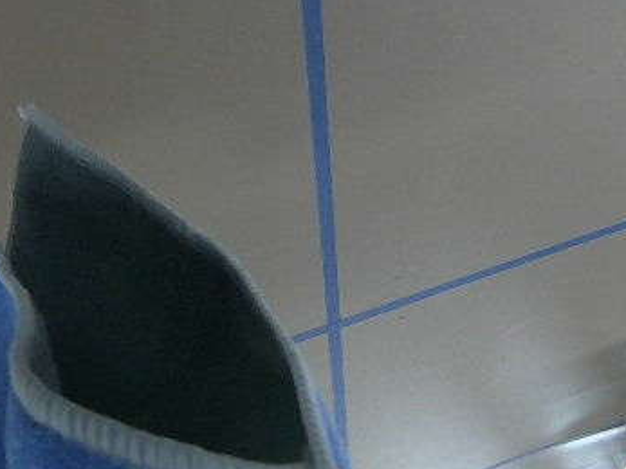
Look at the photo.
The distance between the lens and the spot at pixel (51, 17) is 371 mm.
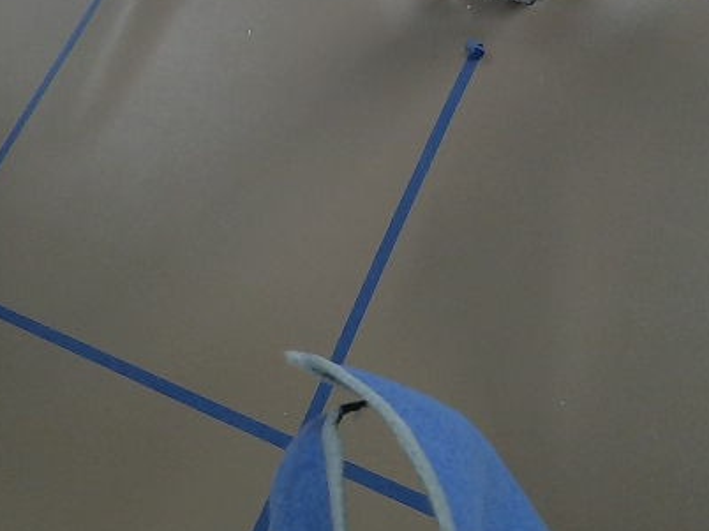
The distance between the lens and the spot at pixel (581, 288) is 525 mm.
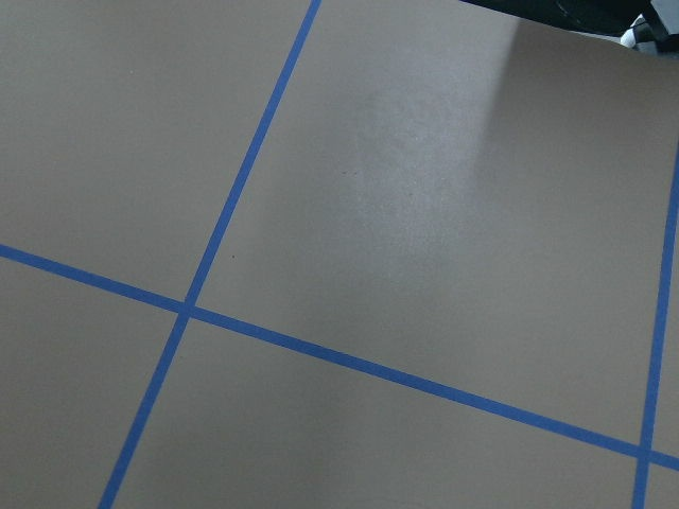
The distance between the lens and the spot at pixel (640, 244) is 457 mm.
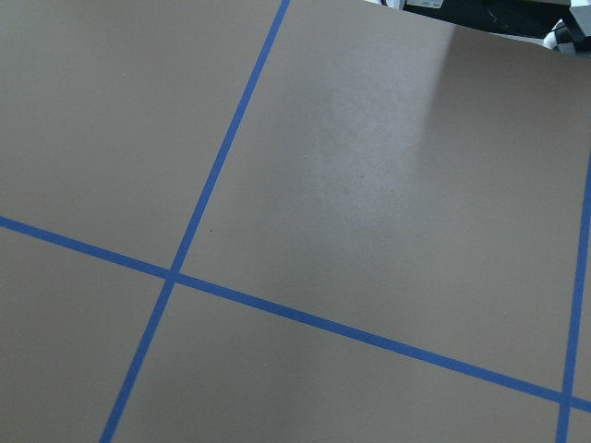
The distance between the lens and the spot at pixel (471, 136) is 489 mm.
